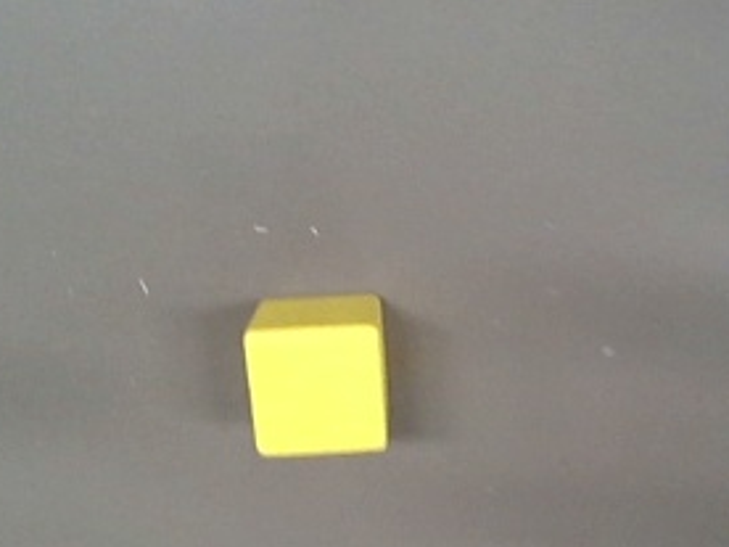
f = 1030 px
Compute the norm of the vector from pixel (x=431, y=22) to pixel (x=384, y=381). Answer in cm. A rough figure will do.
14 cm
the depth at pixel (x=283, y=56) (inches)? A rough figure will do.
16 in
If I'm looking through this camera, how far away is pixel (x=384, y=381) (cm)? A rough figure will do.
38 cm
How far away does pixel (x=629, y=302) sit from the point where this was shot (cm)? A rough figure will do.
41 cm
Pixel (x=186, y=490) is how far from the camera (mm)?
444 mm
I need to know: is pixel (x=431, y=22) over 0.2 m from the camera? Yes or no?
yes
